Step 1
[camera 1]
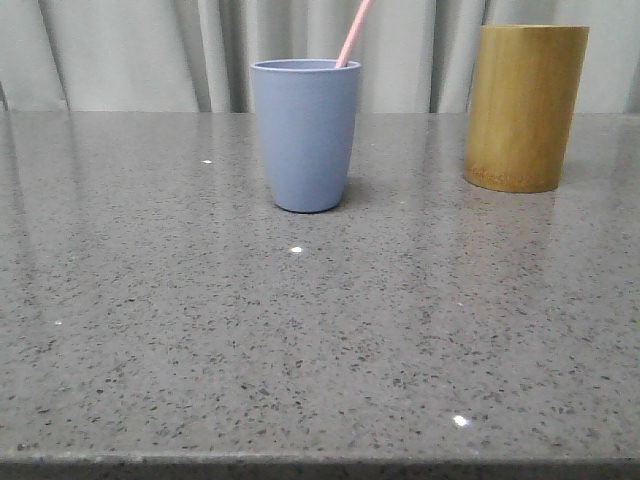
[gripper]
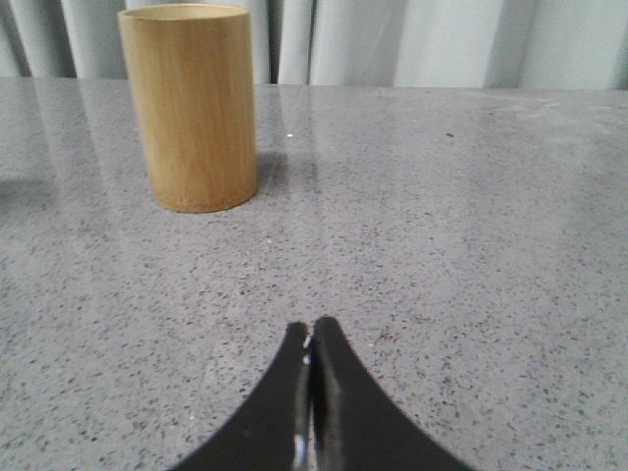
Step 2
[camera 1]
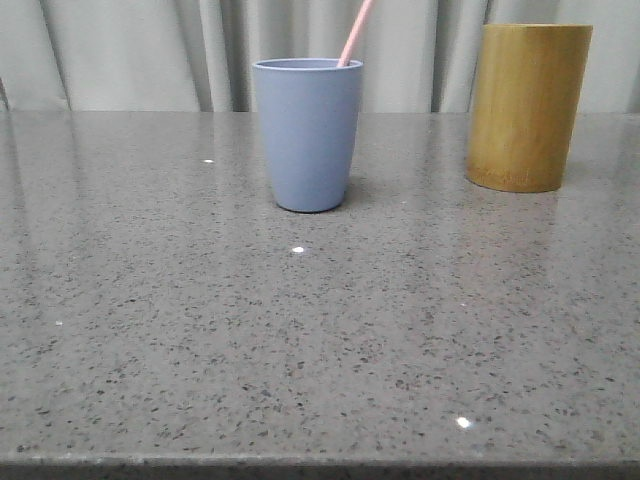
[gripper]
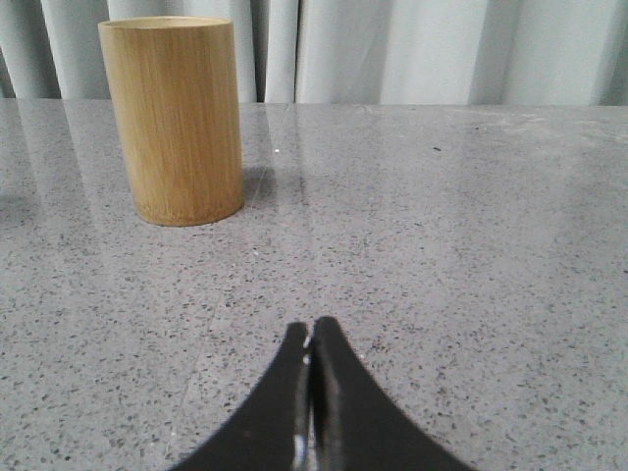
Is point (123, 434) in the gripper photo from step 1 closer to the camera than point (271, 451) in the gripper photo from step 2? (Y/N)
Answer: N
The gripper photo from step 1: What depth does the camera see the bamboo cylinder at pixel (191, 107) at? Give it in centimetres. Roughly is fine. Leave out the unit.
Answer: 30
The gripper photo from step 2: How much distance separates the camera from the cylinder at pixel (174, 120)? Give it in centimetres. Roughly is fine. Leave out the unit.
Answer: 30
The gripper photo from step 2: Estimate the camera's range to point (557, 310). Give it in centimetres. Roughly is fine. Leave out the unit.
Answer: 25
